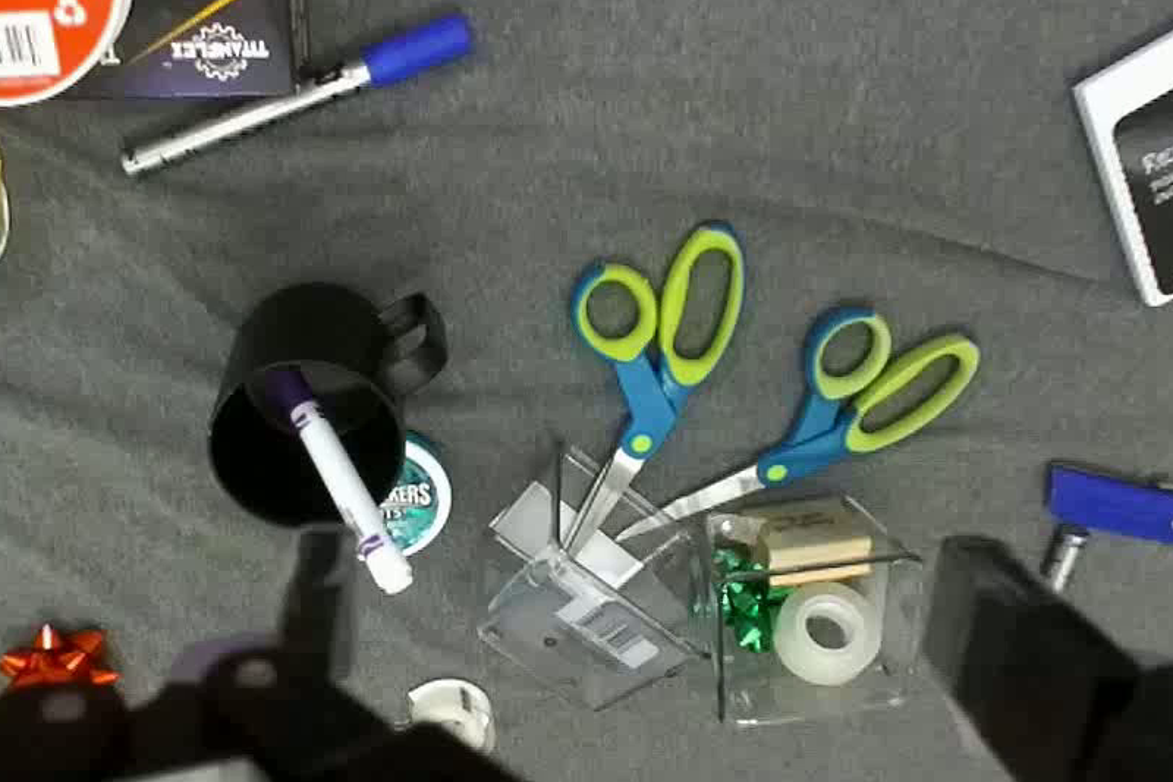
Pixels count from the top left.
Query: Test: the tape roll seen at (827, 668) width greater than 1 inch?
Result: yes
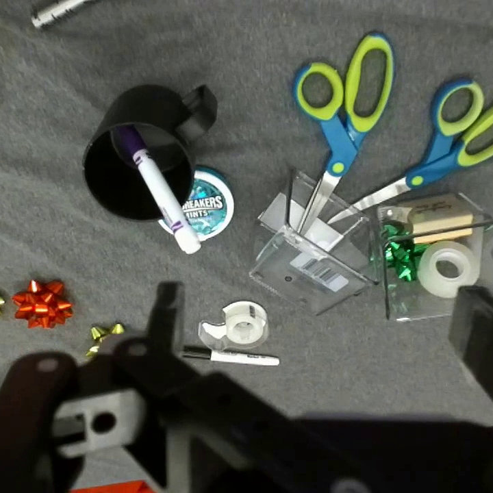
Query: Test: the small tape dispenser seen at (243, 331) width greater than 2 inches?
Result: yes
